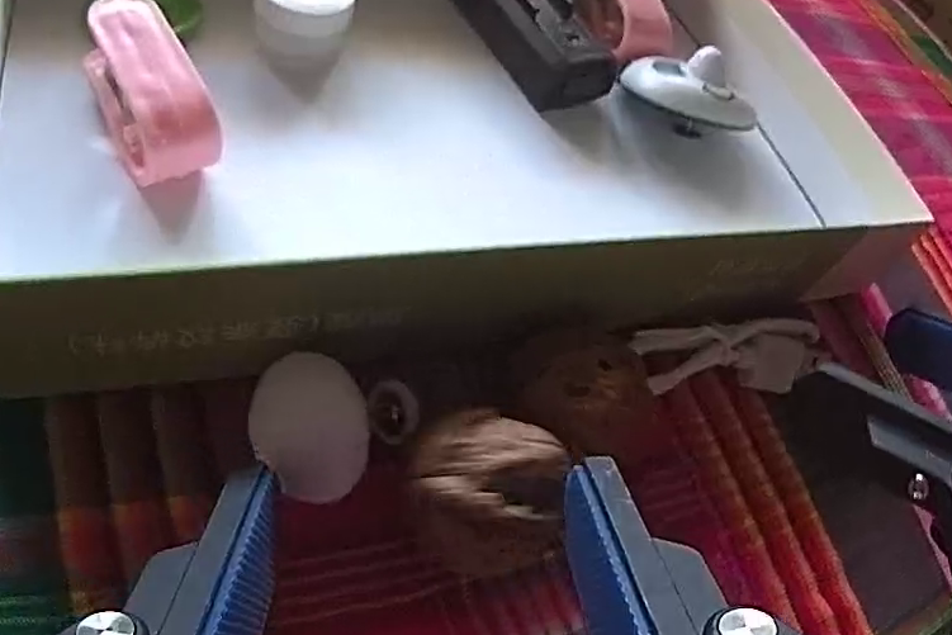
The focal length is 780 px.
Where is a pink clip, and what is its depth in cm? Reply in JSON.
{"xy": [156, 104], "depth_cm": 15.3}
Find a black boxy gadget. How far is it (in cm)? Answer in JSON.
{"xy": [524, 22], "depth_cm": 21.7}
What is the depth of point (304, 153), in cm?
18.6
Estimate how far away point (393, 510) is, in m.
0.140
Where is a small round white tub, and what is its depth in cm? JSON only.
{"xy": [304, 9], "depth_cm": 19.1}
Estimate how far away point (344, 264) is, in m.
0.122
